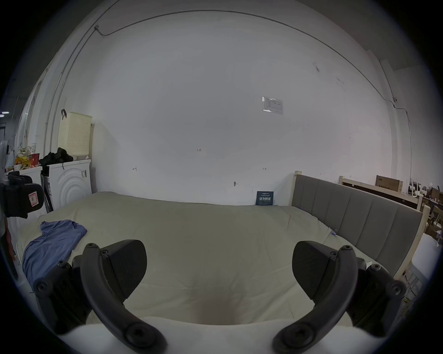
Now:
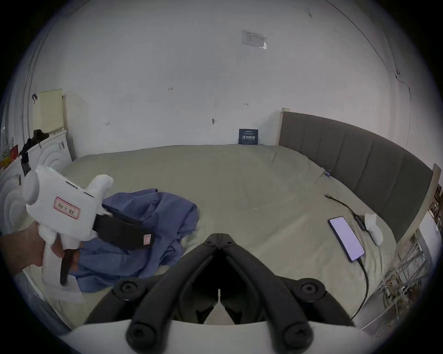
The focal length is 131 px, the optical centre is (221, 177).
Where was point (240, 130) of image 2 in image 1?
[258, 192]
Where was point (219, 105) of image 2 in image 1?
[240, 169]
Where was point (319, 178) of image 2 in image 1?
[327, 237]
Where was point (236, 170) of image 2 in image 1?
[259, 236]
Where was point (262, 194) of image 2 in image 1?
[282, 258]
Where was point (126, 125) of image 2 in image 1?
[153, 175]
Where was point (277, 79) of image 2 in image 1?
[291, 143]
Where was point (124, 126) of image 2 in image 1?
[150, 176]
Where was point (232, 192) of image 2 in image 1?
[259, 256]
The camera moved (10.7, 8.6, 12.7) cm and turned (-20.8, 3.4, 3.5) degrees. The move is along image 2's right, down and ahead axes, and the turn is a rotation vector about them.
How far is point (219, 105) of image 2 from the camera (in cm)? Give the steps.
Same point in image 1: (240, 169)
Lens distortion: too large to triangulate
Depth by eye ≈ 95.1 cm
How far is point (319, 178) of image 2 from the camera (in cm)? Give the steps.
Same point in image 1: (327, 237)
Lens distortion: too large to triangulate
Depth by eye ≈ 50.5 cm
